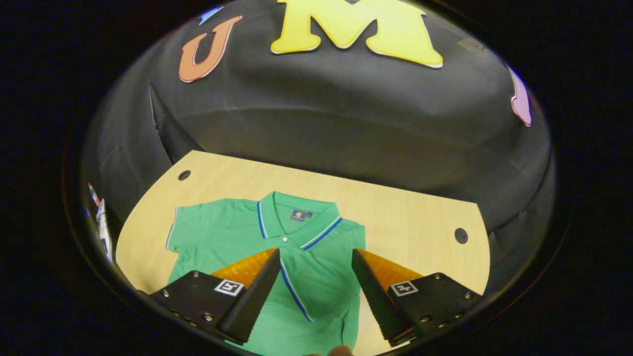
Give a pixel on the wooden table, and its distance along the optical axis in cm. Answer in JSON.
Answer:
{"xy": [410, 217], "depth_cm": 31.7}

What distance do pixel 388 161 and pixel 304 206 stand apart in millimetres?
229

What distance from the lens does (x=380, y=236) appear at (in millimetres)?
284

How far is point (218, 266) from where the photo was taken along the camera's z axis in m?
0.207

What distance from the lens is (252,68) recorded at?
25.5 cm

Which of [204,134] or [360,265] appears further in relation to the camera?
[204,134]

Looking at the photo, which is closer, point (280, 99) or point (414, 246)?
point (414, 246)

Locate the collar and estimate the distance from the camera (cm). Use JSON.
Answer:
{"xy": [297, 217], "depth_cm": 31.4}

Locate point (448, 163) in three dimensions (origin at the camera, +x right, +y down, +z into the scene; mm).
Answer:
(324, -52, 290)

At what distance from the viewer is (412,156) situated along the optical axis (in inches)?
12.48

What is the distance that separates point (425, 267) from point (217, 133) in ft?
2.262

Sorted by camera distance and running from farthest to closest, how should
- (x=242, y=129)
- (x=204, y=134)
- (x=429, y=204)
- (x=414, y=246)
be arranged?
1. (x=204, y=134)
2. (x=242, y=129)
3. (x=429, y=204)
4. (x=414, y=246)

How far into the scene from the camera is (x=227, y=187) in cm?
37.8

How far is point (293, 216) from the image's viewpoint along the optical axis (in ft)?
1.032

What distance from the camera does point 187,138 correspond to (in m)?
0.473

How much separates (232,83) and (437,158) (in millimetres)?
553

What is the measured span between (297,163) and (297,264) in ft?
0.978

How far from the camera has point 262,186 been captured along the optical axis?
0.386m

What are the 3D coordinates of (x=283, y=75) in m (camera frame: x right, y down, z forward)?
(-0.073, -0.261, 0.262)
